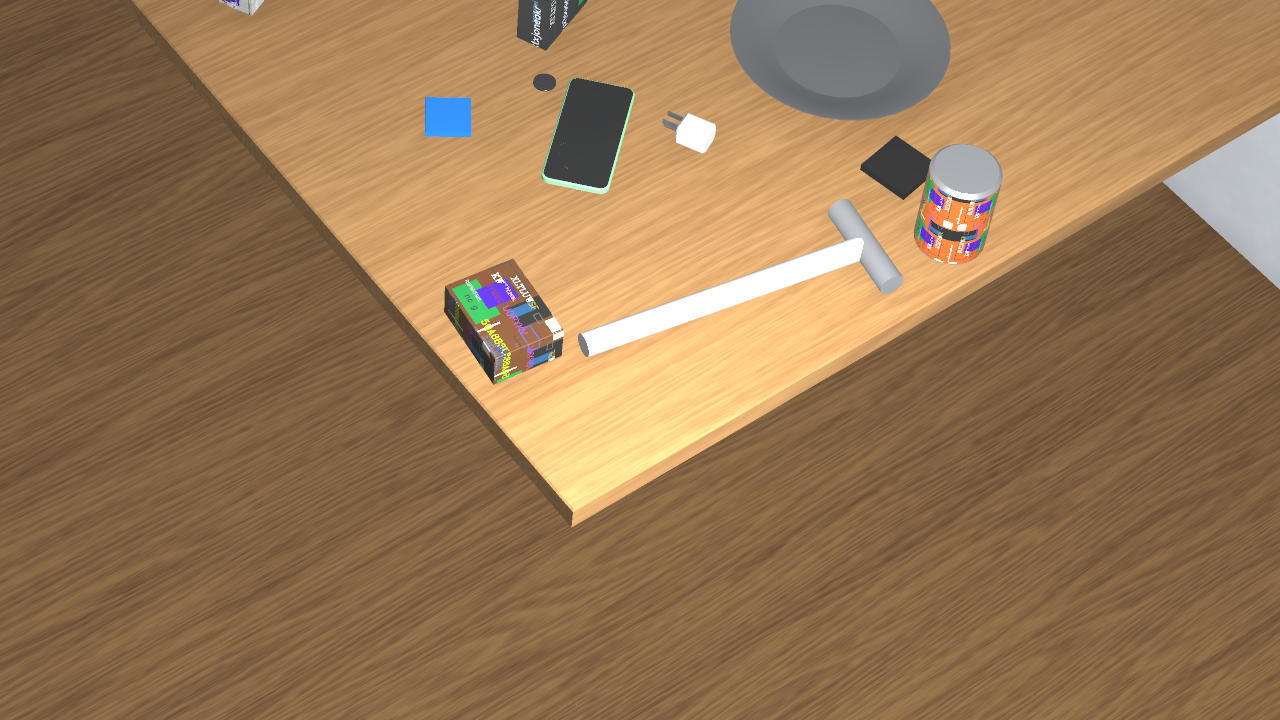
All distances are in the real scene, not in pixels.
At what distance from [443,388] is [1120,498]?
94.6 cm

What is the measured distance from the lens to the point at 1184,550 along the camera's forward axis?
3.71 metres

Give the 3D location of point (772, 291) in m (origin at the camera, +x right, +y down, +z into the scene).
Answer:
(0.133, -0.069, 2.743)

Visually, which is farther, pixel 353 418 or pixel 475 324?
pixel 353 418

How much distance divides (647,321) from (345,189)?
35.3 cm

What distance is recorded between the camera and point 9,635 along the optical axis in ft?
11.47

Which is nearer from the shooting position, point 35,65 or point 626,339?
point 626,339

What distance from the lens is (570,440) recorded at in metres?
2.62

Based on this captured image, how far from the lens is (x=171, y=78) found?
13.430 ft

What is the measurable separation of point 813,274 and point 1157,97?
0.48m

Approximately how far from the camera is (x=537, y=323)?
2.65m

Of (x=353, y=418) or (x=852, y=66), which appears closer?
(x=852, y=66)

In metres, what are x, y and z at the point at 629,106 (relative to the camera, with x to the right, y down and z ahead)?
(-0.011, -0.268, 2.881)

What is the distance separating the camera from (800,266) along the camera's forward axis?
2.75 m

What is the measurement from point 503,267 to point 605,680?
0.98 m

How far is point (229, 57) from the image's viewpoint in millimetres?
2891

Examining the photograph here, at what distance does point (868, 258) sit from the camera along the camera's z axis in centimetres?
276.1

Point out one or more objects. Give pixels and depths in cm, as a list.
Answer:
- coin (544, 82): 290.1 cm
- plug (692, 131): 284.3 cm
